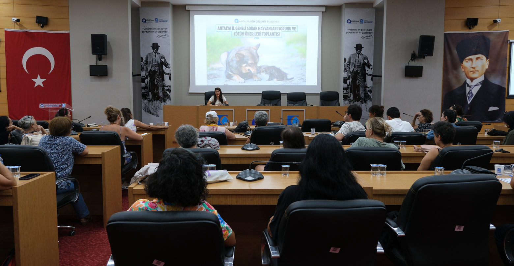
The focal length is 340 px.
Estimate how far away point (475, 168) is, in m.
2.006
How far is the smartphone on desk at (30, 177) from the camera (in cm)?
205.1
